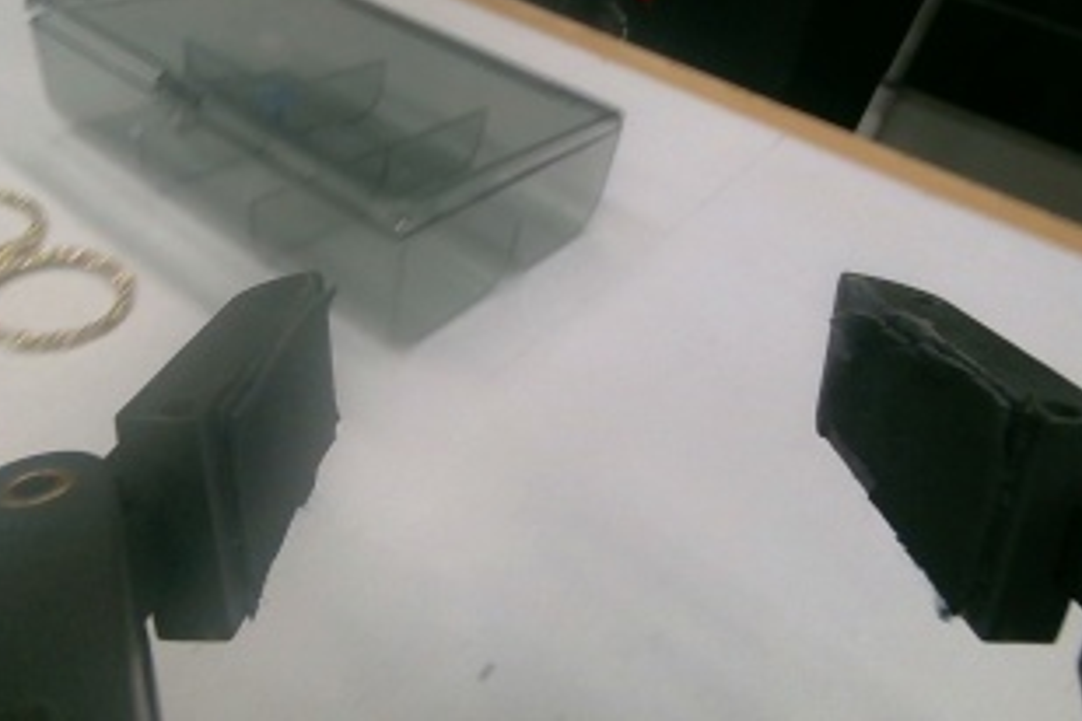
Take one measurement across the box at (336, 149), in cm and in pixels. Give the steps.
True size ≈ 20.7 cm
Endpoints: (33, 16), (558, 247)
Size in pixels = √((558 − 33)² + (247 − 16)²) = 574 px
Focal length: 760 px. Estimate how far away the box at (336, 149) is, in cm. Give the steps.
Distance from the camera = focal length × true size ÷ size in pixels = 760 × 20.7 ÷ 574 = 27.4 cm
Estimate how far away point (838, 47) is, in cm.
154.7
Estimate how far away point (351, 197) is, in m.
0.204
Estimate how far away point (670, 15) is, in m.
1.985
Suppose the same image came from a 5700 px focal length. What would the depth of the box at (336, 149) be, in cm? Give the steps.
Distance from the camera = focal length × true size ÷ size in pixels = 5700 × 20.7 ÷ 574 = 205.6 cm
